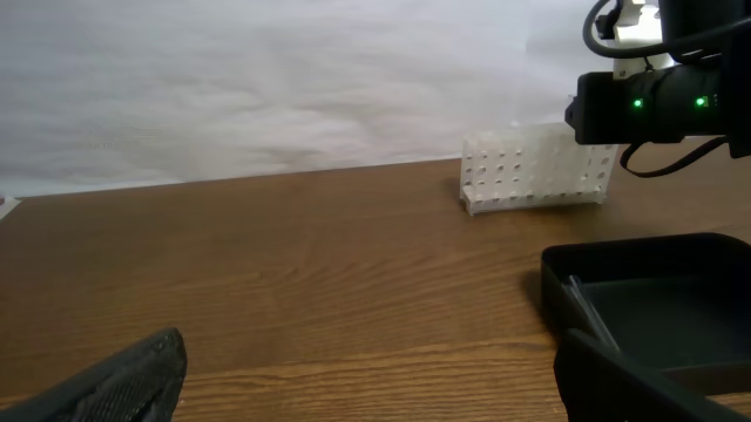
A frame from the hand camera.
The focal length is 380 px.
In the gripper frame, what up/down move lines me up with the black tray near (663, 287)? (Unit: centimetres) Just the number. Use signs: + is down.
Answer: 14.4
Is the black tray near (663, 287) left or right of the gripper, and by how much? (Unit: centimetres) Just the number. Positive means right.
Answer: 25.9
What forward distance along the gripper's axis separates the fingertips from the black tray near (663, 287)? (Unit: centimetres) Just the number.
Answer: 22.6
